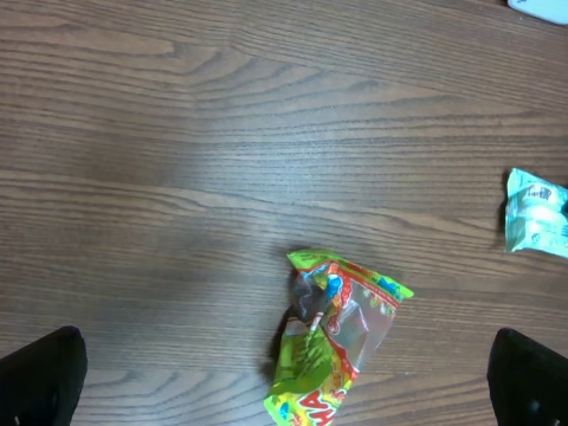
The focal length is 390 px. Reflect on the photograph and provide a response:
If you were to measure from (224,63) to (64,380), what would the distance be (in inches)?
11.77

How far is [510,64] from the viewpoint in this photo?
15.37 inches

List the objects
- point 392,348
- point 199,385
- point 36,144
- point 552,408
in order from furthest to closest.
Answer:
point 392,348 → point 199,385 → point 36,144 → point 552,408

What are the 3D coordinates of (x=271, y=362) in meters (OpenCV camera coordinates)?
(-0.012, 0.140, 0.359)

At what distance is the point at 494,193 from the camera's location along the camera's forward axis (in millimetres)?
395

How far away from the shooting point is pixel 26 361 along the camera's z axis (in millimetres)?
76

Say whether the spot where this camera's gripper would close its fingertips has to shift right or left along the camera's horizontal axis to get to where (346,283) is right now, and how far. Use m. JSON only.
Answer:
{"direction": "right", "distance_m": 0.050}

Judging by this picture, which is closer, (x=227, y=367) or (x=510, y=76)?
(x=227, y=367)

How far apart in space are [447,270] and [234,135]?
0.25 meters

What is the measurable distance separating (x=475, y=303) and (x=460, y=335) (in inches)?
1.43

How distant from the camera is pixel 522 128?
39.7 centimetres

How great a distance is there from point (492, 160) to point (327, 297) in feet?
0.77

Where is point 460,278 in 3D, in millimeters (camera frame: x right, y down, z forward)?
(181, 67, 393)

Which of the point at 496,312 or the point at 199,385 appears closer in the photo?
the point at 199,385

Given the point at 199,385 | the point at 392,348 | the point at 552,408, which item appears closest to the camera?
the point at 552,408

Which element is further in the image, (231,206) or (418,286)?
(418,286)

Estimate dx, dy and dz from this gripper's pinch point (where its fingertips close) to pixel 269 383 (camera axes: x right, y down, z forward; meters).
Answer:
(-0.012, 0.127, 0.265)

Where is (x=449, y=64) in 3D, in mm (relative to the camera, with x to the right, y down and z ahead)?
(162, -146, 377)

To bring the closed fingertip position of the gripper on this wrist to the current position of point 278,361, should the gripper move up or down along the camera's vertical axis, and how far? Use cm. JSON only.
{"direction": "down", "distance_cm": 9.9}

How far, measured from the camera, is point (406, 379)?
388 mm

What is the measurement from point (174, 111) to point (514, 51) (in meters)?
0.34

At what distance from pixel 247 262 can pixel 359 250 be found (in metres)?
0.11

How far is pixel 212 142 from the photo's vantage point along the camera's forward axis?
13.23 inches

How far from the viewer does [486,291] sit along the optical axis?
0.40 metres

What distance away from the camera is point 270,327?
35.7 centimetres

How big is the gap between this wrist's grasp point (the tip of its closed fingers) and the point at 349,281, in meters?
0.22

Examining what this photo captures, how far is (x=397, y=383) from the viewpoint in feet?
1.27
